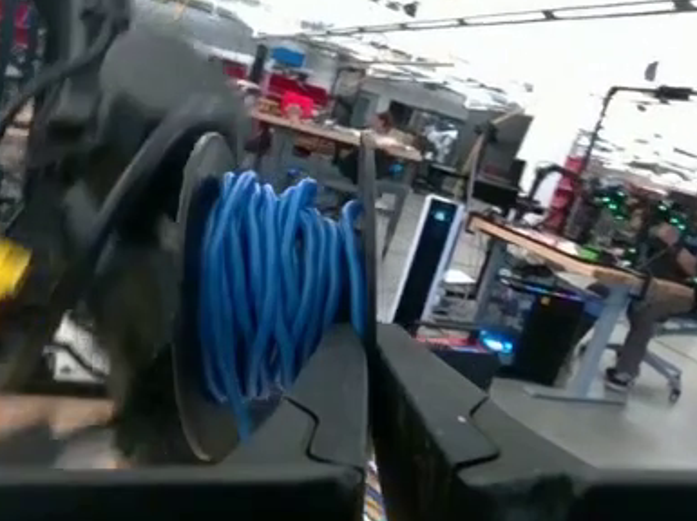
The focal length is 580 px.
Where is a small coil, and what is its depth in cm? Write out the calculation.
Location: (276, 277)
Edge pixels: (181, 297), (375, 297)
Size in pixels = 375 - 181 = 194 px
Physical size: about 3.8 cm
Depth = focal length * physical size / size in pixels = 580 * 3.8 / 194 = 11.4 cm
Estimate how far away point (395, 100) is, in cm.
509.2
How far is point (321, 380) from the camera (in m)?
0.08
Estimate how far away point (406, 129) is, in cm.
505.8
